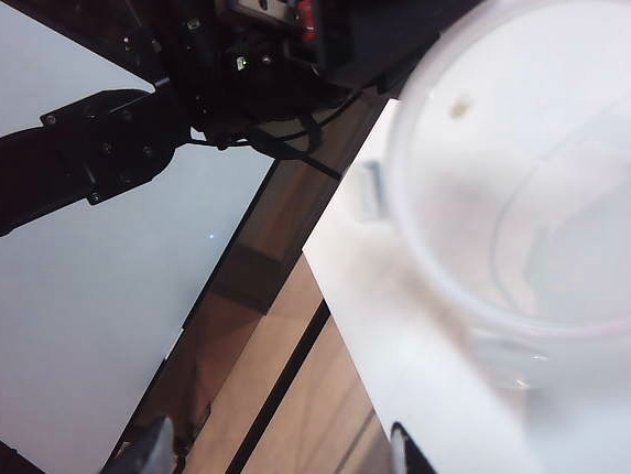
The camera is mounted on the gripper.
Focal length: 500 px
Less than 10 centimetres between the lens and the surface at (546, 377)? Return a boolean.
False
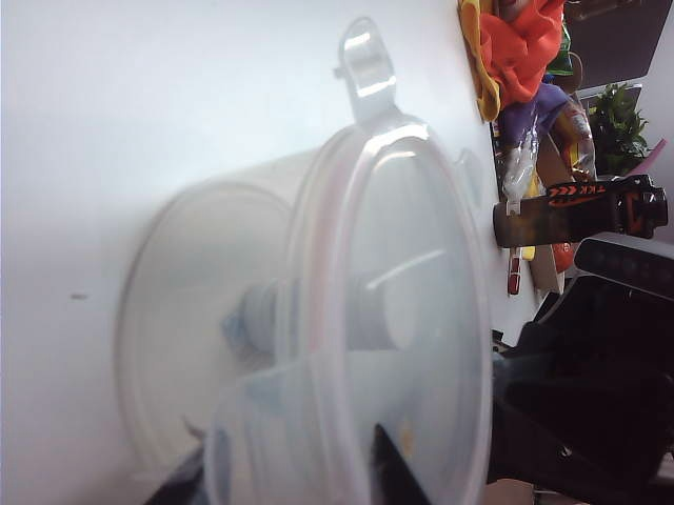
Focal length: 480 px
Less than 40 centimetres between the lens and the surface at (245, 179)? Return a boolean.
True
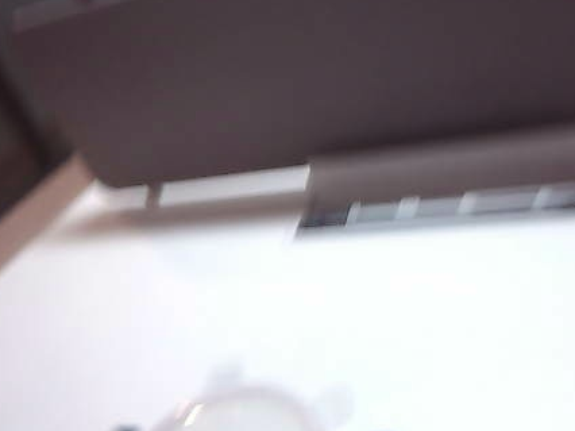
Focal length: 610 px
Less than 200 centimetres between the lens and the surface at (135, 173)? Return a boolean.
True
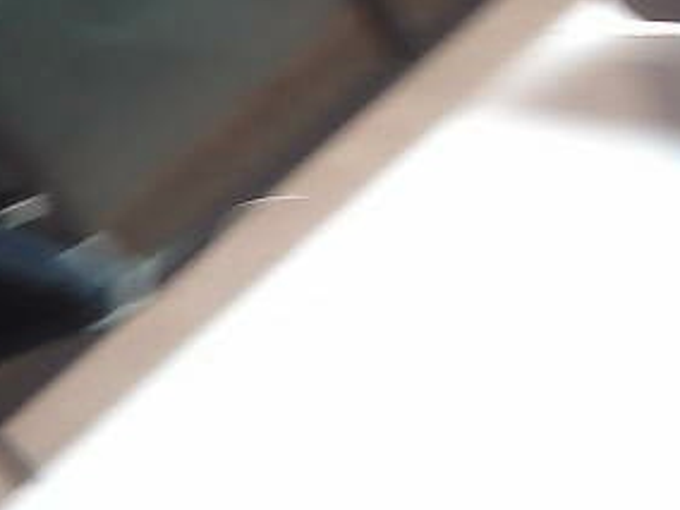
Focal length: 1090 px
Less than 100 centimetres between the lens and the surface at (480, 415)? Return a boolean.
True
